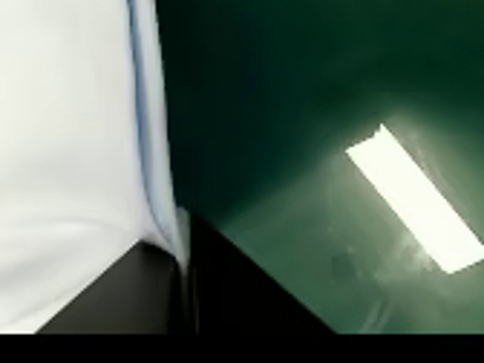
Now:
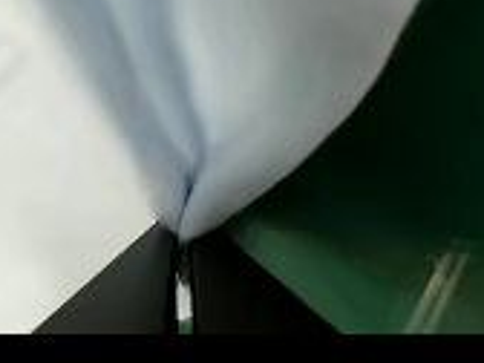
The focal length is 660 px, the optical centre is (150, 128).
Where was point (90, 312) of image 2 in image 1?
on the gripper
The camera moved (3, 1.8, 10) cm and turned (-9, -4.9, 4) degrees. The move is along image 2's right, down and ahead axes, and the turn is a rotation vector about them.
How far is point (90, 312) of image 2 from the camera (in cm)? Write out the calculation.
Match in image 1: it moves with the camera, so can't triangulate
Depth by eye ≈ 11.2 cm
